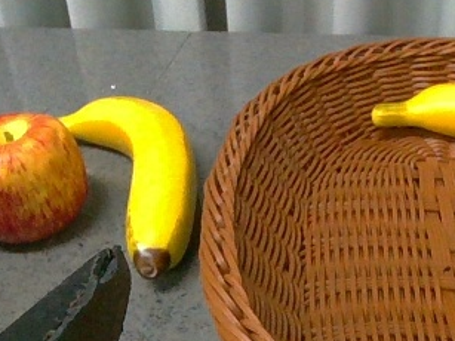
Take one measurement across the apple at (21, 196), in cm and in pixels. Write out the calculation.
Actual span ≈ 7.5 cm
Edge pixels: (1, 116), (33, 241)
Span in pixels = √((33 - 1)² + (241 - 116)²) = 129 px
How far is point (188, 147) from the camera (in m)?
0.372
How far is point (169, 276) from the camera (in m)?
0.317
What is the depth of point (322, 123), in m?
0.393
